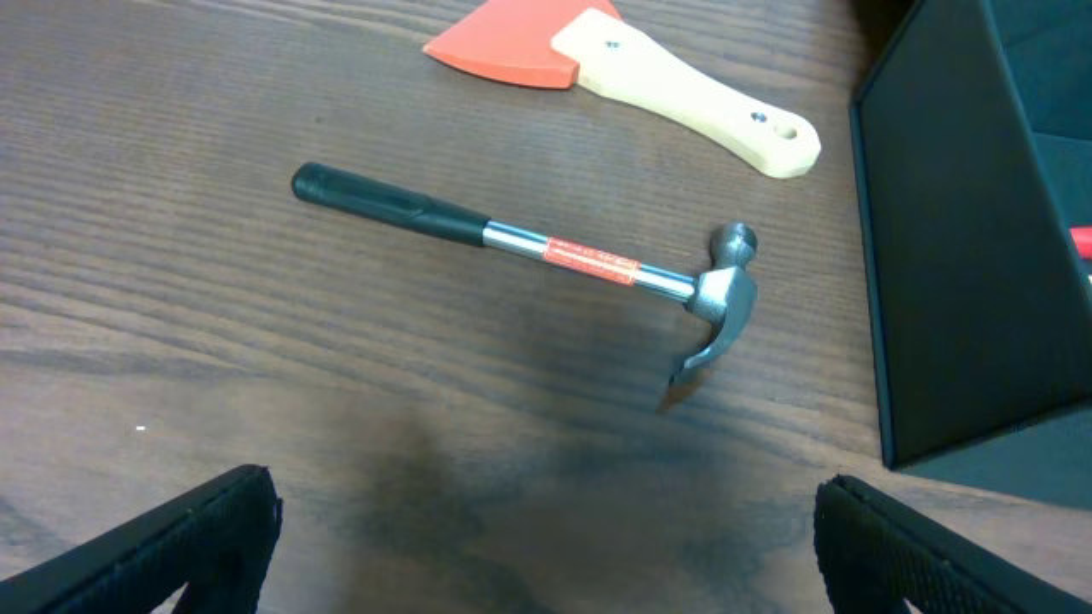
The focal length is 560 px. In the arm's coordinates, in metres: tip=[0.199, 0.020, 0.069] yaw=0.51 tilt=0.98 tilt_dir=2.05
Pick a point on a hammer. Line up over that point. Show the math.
Hammer: pixel (719, 295)
Spot straight below the gripper: (536, 554)
Gap right in the image: about 0.063 m
Gap up in the image: about 0.083 m
Image right, in the arm's axes = (cos(yaw), sin(yaw)) = (cos(0.51), sin(0.51)) = (0.873, 0.488)
Image up, in the arm's axes = (-sin(yaw), cos(yaw)) = (-0.488, 0.873)
Move = gap right * image right + gap up * image up = 0.063 * (0.873, 0.488) + 0.083 * (-0.488, 0.873) = (0.014, 0.103) m
New position = tip + move = (0.199, 0.020) + (0.014, 0.103) = (0.213, 0.123) m
Length of the move = sqrt(0.014^2 + 0.103^2) = 0.104 m
Lined up before the move (within 0.02 m)? 0.104 >= 0.02, so no
